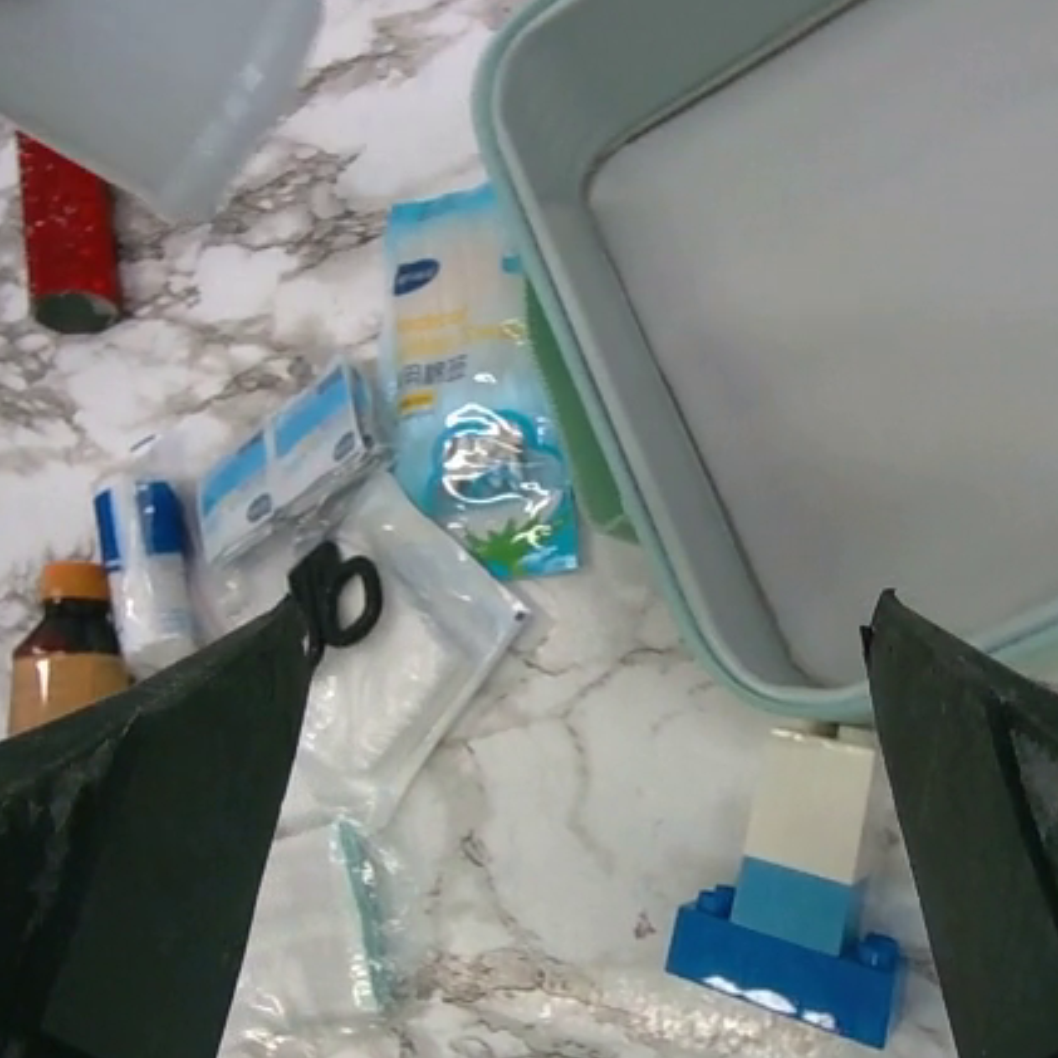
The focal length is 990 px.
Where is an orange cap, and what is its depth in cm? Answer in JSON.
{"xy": [69, 581], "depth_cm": 41.8}
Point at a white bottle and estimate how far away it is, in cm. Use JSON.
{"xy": [141, 36], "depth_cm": 13.2}
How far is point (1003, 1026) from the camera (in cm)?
9.9
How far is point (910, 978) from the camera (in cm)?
28.8
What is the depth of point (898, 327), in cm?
33.4
